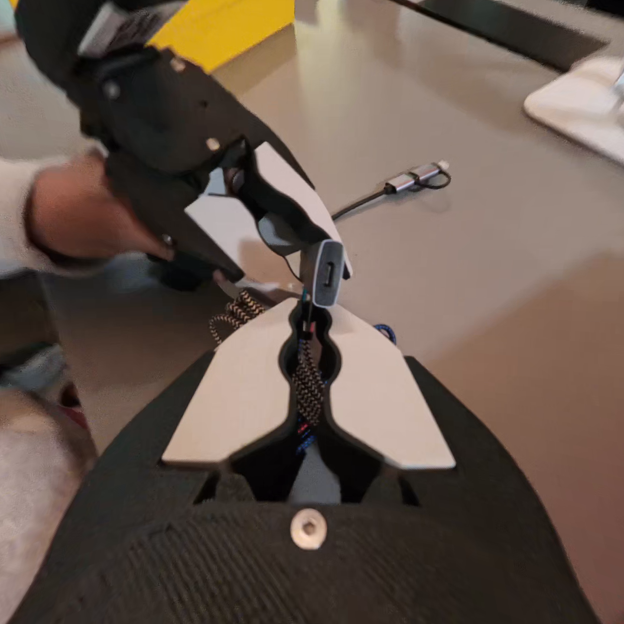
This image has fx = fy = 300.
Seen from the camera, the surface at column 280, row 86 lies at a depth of three hundred seventy-one millimetres.
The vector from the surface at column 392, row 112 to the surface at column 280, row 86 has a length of one hundred forty millimetres.
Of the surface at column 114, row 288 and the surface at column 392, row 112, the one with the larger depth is the surface at column 392, row 112.
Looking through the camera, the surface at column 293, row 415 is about seventy-five millimetres away.
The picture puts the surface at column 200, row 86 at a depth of one hundred fifty-six millimetres.
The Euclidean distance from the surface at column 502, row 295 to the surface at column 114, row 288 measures two hundred ninety-two millimetres.
